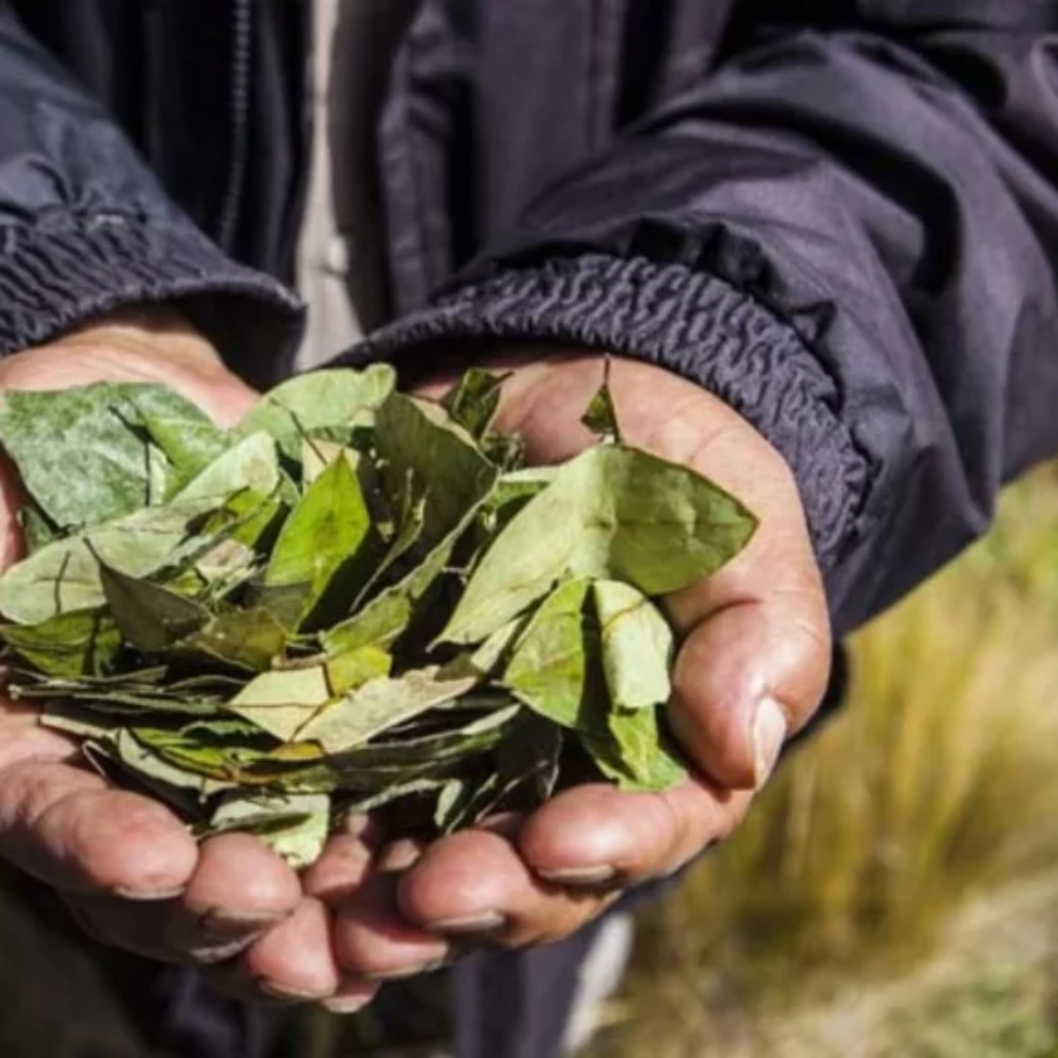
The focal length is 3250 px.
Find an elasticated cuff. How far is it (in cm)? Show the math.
Pixel: (678, 346)
Edge pixels: (452, 292), (866, 458)
Size in the image = sqrt((866 - 452)^2 + (458 - 292)^2) = 446 px
Physical size: about 9.6 cm
Depth = focal length * physical size / size in the image = 3250 * 9.6 / 446 = 70.0 cm
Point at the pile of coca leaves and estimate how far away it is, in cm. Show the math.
Pixel: (344, 599)
Edge pixels: (4, 577), (665, 621)
Size in the image = sqrt((665 - 4)^2 + (621 - 577)^2) = 662 px
Physical size: about 13.9 cm
Depth = focal length * physical size / size in the image = 3250 * 13.9 / 662 = 68.2 cm
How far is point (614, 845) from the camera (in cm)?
63.3
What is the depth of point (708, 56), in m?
0.78
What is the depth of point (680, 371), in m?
0.70
